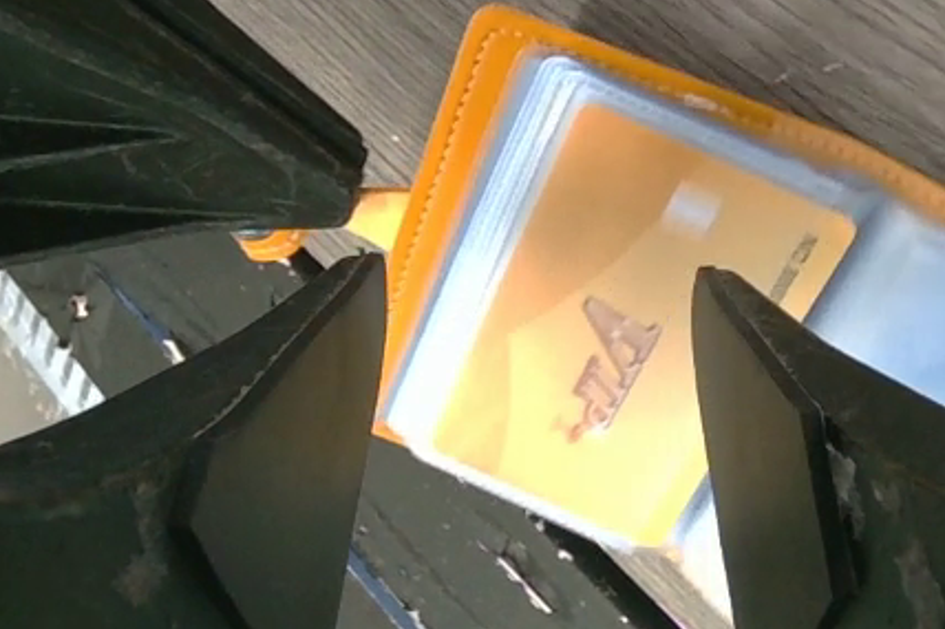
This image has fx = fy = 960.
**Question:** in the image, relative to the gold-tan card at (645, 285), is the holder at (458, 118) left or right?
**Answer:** left

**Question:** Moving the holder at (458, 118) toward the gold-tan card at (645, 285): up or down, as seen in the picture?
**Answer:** down

